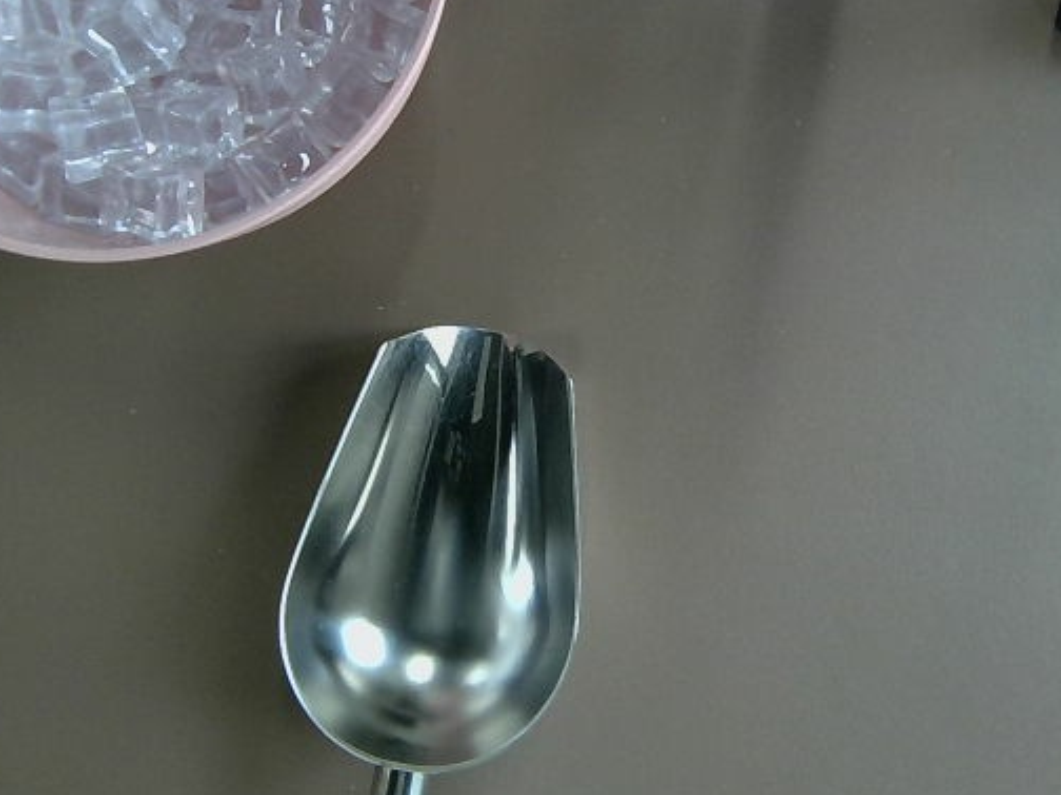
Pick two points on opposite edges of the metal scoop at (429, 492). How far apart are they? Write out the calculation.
Actual span ≈ 14.7 cm
Edges: (429, 329), (429, 772)
Span in pixels = 772 - 329 = 443 px
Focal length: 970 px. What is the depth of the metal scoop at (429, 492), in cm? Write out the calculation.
Depth = focal length · actual span / span in pixels = 970 · 14.7 / 443 = 32.2 cm
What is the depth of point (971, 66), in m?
0.370
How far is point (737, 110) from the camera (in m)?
0.369
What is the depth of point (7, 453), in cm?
36.2
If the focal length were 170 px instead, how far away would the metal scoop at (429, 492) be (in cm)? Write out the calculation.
Depth = focal length · actual span / span in pixels = 170 · 14.7 / 443 = 5.6 cm
